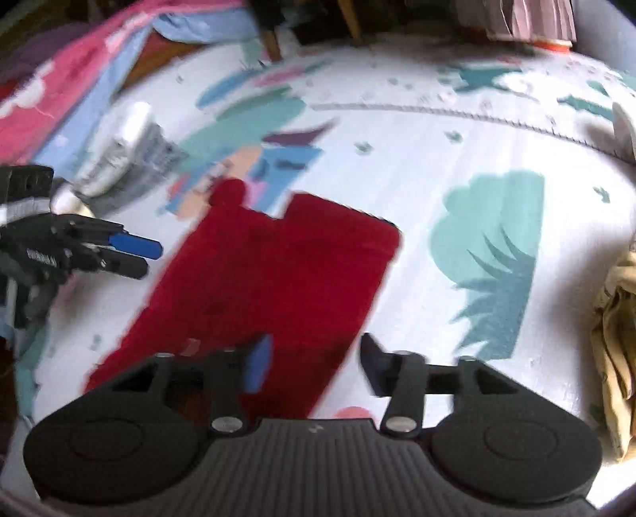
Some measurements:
Camera-to-pixel (x=138, y=216) range? Report lengths in m. Answer in JSON. -> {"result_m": 0.440}
What's the depth to pixel (x=151, y=132)? Report lengths in m. Answer in JSON. -> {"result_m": 0.436}
Range to pixel (x=243, y=40)? Report lengths in m. Answer in JSON. -> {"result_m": 0.818}
Measure pixel (x=138, y=216) to pixel (x=402, y=407), straight line. Report lengths in m. Answer in JSON. -> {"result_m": 0.506}
